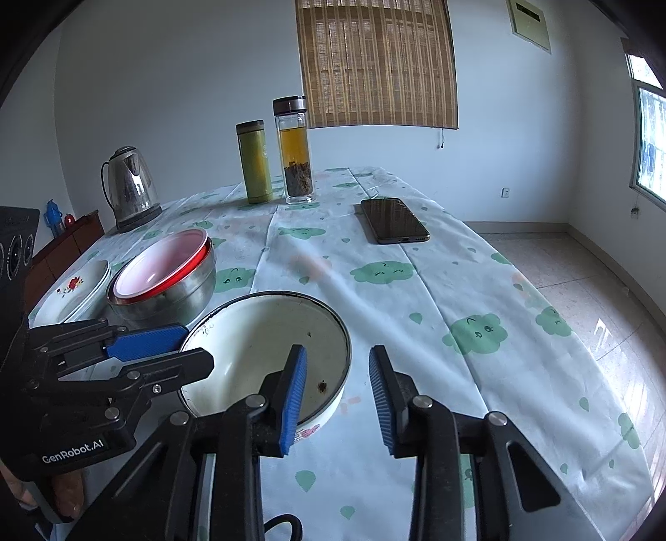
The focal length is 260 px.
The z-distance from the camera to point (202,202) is 61.2 cm.
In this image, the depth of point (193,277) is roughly 18.9 cm.
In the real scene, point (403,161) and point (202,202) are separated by 160.8 cm, point to point.
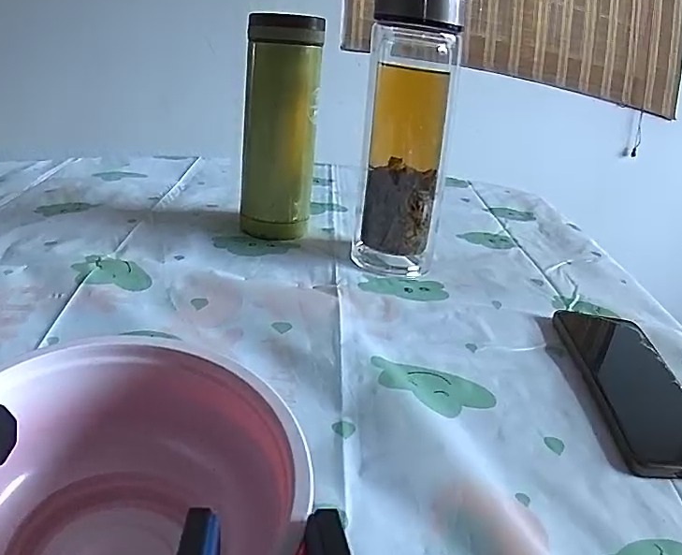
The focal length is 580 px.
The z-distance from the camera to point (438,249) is 49.8 cm.
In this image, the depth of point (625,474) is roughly 25.5 cm.
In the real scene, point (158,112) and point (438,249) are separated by 145.7 cm, point to point.
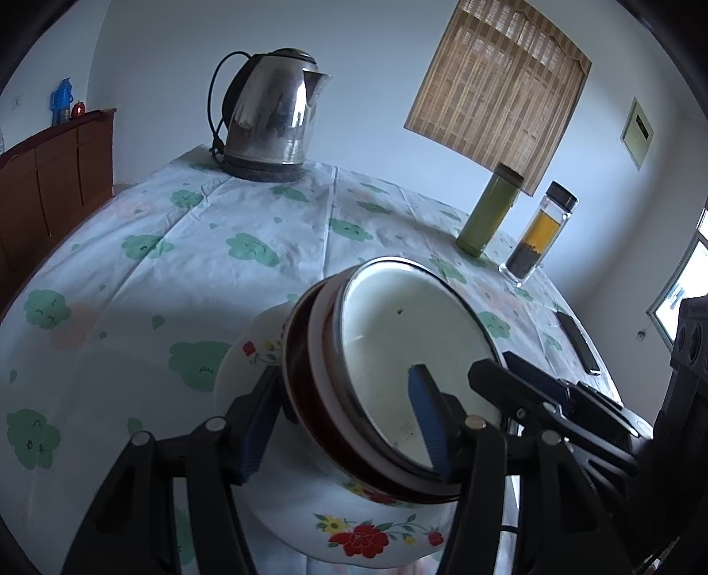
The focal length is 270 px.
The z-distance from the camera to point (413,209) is 54.5 cm.
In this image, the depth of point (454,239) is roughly 50.3 cm.
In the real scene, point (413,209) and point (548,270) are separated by 247.8 cm, point to point.
